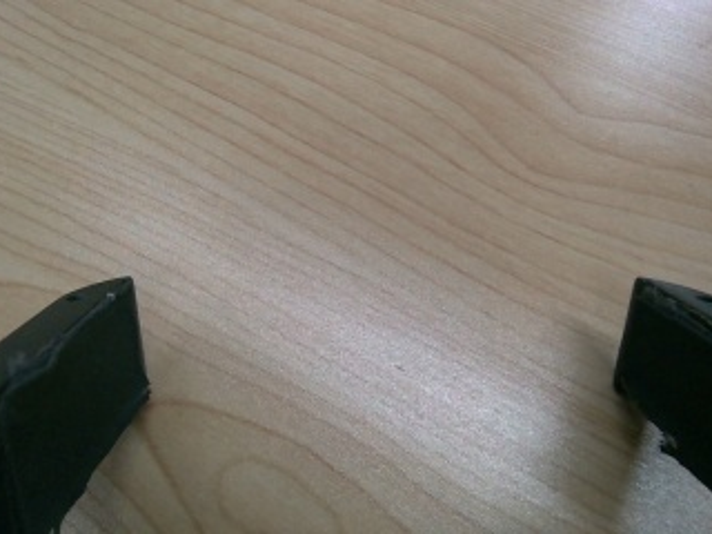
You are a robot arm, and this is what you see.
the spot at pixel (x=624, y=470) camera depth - 92 millimetres
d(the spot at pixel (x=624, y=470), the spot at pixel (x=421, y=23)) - 127 millimetres
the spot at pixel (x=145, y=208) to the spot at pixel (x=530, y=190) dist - 93 millimetres
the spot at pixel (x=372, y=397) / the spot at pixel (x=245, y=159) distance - 66 millimetres
